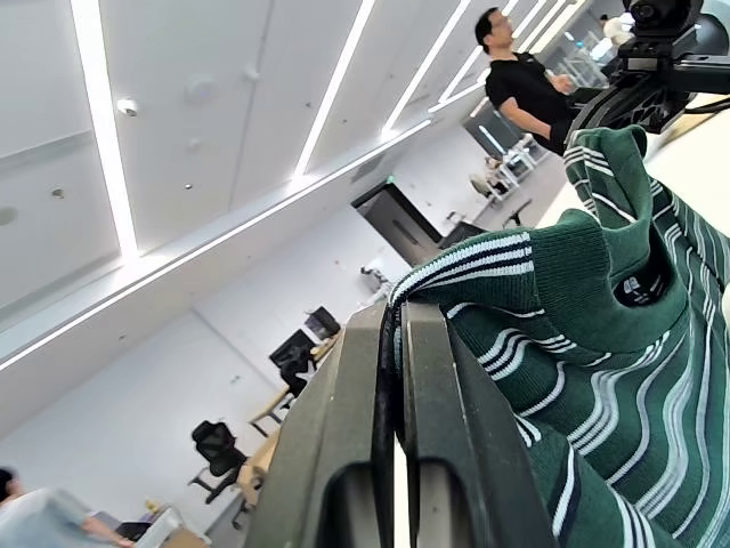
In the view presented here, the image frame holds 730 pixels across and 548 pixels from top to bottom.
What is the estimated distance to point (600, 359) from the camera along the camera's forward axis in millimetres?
120

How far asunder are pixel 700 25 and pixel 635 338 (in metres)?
0.290

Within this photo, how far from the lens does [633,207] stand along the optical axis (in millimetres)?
160

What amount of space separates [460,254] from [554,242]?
0.088ft

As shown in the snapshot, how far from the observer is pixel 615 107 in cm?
23.2

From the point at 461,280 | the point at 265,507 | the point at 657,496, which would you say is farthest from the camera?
the point at 657,496

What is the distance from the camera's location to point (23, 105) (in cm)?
168.0

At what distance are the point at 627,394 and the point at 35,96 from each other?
260.0 centimetres

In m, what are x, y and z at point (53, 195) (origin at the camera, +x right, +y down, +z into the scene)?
(-2.085, -0.615, 2.192)

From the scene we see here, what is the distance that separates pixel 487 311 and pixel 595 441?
0.065 metres

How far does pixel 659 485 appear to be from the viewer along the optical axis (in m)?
0.135

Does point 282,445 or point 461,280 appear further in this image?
point 461,280

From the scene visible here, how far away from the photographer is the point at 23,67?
1555 millimetres

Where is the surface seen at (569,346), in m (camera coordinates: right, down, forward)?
(0.060, 0.017, 0.108)

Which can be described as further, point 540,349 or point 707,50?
point 707,50

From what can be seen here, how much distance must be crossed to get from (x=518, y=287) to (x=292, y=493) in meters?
0.075

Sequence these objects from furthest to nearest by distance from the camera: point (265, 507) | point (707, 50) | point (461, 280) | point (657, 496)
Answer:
point (707, 50), point (657, 496), point (461, 280), point (265, 507)

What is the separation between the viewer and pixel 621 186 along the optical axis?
0.535ft

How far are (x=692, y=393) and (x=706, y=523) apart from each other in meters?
0.058

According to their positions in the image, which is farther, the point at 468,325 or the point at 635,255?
the point at 635,255

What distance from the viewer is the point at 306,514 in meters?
0.050

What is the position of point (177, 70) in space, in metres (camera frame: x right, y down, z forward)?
(-1.244, -1.366, 2.124)

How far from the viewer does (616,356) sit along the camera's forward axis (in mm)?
126
